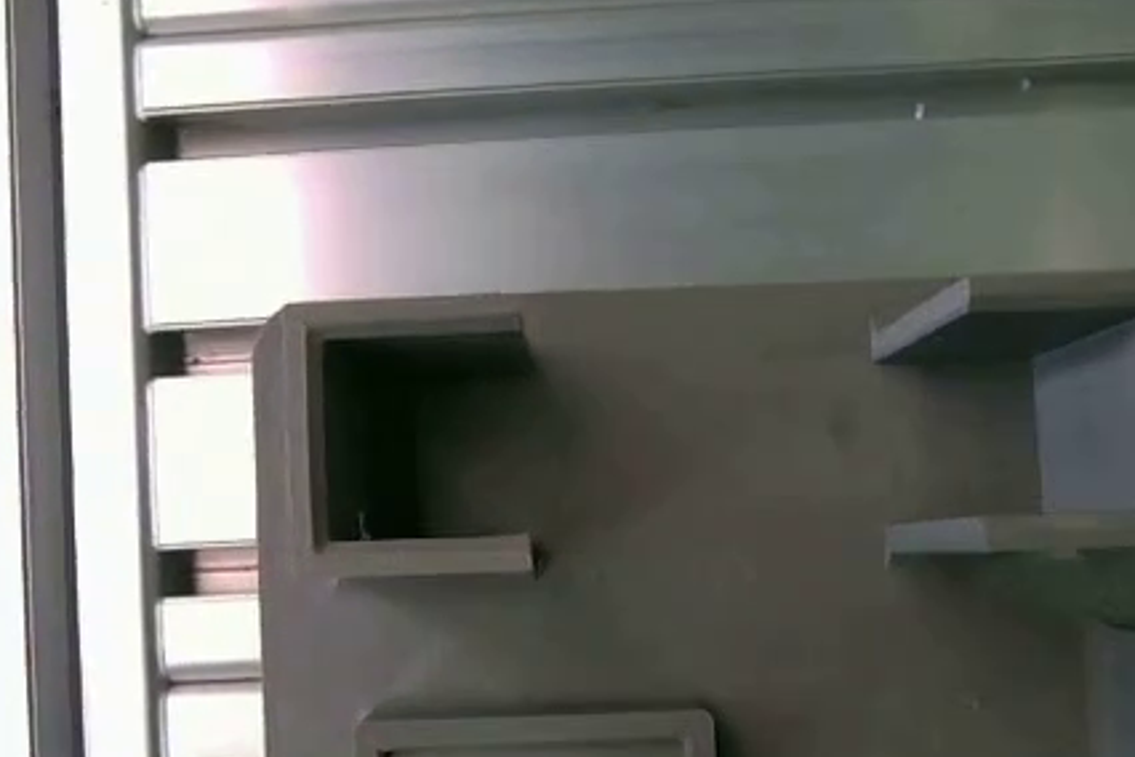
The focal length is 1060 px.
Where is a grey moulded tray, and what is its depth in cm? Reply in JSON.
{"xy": [1115, 361], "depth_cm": 15.6}
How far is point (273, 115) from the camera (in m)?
0.19
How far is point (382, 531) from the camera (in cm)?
17.5
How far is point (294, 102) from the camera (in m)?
0.19
